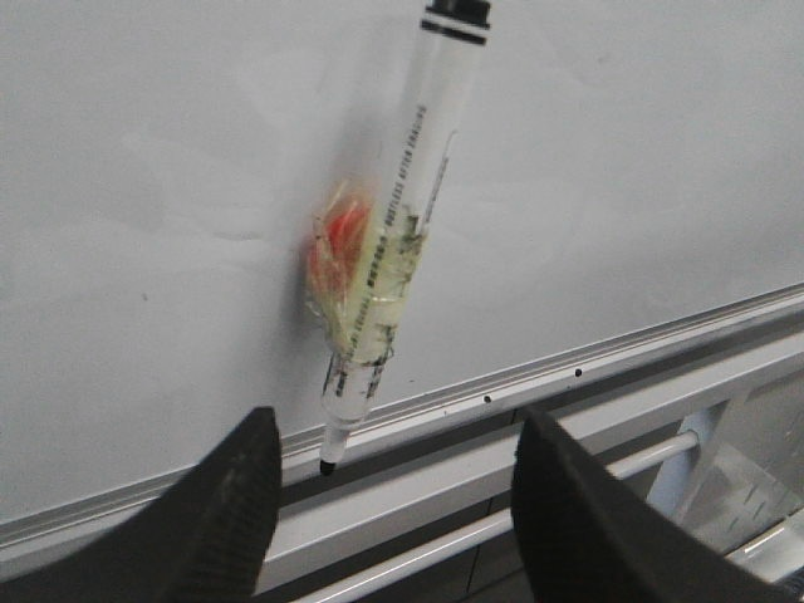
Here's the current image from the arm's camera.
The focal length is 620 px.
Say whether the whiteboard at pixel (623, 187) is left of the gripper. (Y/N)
N.

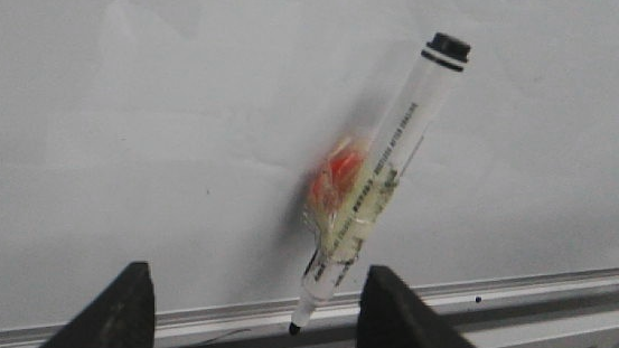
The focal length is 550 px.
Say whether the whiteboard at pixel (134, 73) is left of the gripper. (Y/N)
Y.

